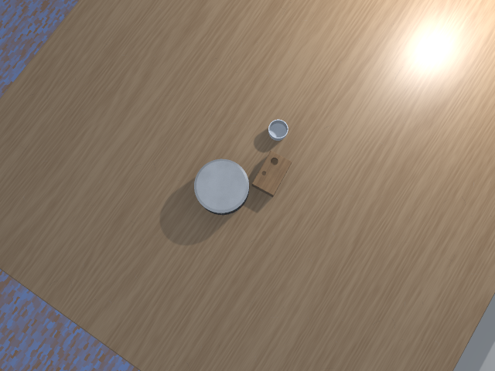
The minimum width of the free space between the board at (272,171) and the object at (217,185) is 5 mm.
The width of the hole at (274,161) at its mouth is 12 mm.
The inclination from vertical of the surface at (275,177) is 90 deg.
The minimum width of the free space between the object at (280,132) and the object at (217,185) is 73 mm.
